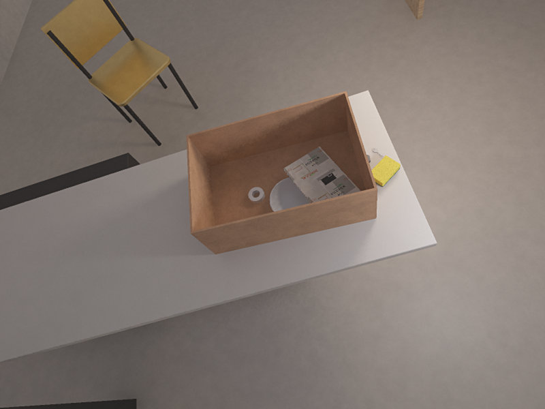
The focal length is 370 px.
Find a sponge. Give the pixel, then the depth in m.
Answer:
(385, 170), 1.334 m

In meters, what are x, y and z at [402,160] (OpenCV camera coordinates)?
(0.757, -0.255, 2.145)

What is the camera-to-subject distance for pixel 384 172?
4.366 feet

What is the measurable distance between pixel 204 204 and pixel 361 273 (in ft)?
3.21

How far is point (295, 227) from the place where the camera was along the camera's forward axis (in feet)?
4.14

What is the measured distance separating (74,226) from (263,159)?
0.87 metres

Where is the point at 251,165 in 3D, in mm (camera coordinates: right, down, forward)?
(-85, -157, 1510)

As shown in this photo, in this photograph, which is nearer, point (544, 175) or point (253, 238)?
point (253, 238)

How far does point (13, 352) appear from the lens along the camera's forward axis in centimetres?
140.2

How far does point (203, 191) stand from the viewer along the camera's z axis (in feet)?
4.57

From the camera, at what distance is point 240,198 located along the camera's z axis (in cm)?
145.6

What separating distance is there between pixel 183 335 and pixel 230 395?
0.41m

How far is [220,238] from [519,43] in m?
2.29

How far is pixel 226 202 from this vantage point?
4.800 feet

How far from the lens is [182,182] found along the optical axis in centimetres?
156.0

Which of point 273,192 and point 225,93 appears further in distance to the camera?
point 225,93

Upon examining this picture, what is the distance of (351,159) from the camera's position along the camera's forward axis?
4.643 ft

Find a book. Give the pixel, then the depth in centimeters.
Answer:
(319, 177), 135.5 centimeters

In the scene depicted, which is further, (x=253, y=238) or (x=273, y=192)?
(x=273, y=192)
